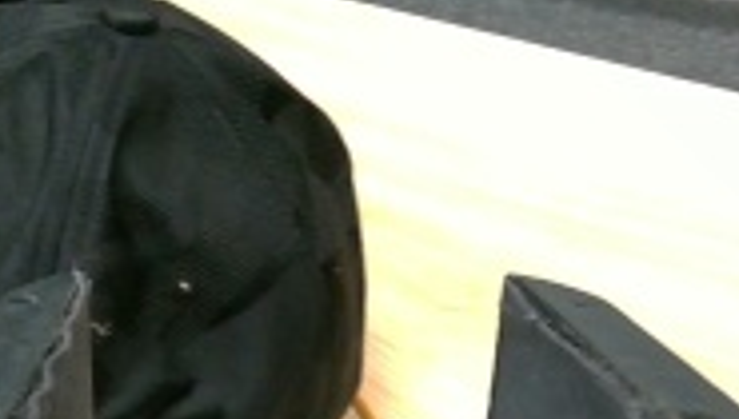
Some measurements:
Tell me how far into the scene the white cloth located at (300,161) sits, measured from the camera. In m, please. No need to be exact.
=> No white cloth in view
